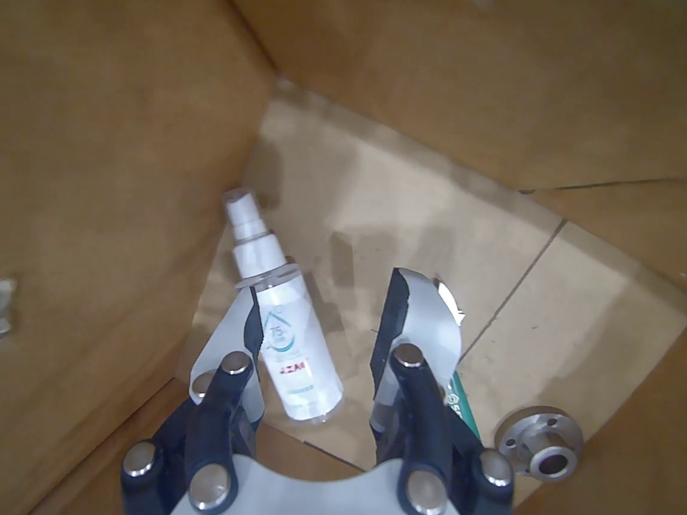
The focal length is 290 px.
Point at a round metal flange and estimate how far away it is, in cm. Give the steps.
Pixel: (542, 442)
Endpoints: (497, 428), (578, 453)
Span in pixels = √((578 - 497)² + (453 - 428)²) = 85 px
Physical span ≈ 5.4 cm
Distance = focal length · physical span / span in pixels = 290 · 5.4 / 85 = 18.4 cm
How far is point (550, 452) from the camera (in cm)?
17.6
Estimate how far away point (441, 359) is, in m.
0.089
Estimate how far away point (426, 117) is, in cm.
12.1
